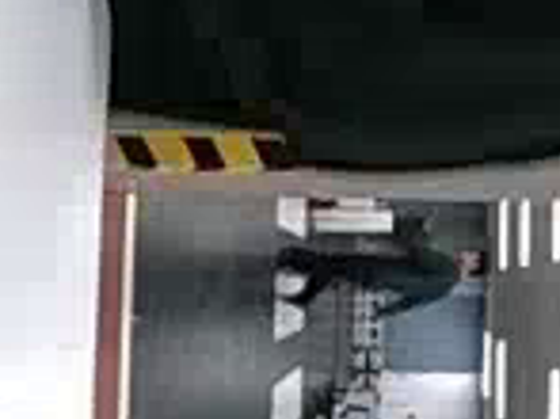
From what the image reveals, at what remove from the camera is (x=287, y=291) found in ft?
25.90

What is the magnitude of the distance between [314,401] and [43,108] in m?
10.45

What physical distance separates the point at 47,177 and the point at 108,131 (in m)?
1.76

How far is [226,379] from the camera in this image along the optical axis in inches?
202.28

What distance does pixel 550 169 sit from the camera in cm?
219.9

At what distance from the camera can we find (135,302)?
3.31 meters

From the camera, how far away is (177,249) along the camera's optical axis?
395.3cm

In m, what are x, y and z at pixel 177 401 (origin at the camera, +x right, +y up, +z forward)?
(-0.494, -0.935, 3.985)

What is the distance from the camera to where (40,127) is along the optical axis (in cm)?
54.8

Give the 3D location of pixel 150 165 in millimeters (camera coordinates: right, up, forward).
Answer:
(-356, 119, 2318)

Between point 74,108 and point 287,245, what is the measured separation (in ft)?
23.86

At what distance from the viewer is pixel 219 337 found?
486.9 cm

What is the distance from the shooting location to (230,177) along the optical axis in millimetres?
2464

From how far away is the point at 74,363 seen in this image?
0.60 m

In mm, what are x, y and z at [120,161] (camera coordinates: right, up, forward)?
(-442, 130, 2328)

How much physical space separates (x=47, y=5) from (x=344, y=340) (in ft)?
40.04
